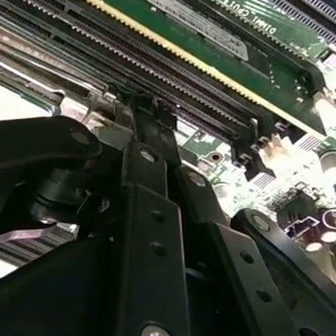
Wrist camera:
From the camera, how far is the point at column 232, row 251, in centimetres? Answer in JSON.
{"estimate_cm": 9.4}
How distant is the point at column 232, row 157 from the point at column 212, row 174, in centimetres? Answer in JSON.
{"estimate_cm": 1.7}
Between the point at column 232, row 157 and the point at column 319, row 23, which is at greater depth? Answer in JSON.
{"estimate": "point at column 232, row 157"}
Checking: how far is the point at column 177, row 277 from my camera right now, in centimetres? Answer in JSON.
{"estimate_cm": 7.9}
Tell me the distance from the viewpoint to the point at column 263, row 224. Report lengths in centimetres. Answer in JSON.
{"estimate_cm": 12.5}
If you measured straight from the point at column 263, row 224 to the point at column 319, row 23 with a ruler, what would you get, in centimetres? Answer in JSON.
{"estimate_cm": 5.5}
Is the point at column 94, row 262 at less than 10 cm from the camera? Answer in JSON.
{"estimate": true}
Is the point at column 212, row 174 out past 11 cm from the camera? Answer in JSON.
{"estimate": true}
